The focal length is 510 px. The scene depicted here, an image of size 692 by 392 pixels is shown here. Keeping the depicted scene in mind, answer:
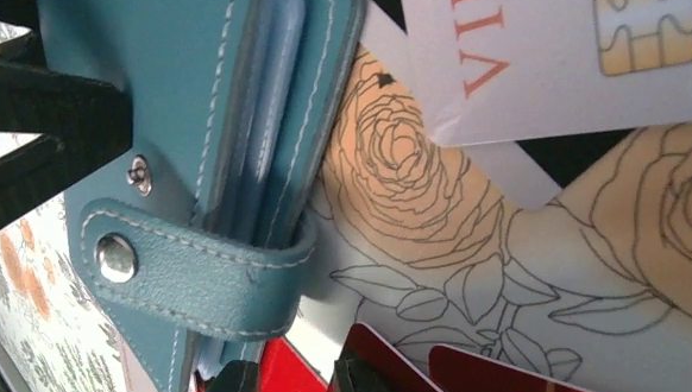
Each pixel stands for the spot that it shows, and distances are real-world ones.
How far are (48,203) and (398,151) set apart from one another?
0.186 meters

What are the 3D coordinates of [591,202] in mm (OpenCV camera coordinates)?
(29, 1, 64)

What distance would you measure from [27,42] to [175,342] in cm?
8.2

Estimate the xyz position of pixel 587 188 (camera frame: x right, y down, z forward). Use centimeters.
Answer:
(2.8, -0.1, 6.4)

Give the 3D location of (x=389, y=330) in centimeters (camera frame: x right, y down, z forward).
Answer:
(0.7, 2.4, 9.1)

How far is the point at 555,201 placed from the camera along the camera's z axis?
0.066 m

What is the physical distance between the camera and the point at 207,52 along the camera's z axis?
0.258 ft

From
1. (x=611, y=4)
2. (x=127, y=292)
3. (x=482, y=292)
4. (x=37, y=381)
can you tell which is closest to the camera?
(x=611, y=4)

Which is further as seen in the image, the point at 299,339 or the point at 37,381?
the point at 37,381

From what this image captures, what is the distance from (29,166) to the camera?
0.094 metres

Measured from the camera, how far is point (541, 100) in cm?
6.4

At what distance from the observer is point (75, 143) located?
9.4 cm

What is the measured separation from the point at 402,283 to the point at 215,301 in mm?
33

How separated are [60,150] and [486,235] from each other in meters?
0.080

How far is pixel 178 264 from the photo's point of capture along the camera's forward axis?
0.090m

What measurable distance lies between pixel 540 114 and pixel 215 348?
8.3 centimetres

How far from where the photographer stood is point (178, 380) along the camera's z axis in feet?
0.358

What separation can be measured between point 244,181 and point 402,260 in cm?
3.1

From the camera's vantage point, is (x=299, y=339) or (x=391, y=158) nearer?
(x=391, y=158)

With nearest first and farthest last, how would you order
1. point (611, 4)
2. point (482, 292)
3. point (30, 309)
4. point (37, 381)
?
point (611, 4) < point (482, 292) < point (30, 309) < point (37, 381)

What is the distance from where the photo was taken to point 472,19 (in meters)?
0.067

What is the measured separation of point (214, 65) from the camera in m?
0.078
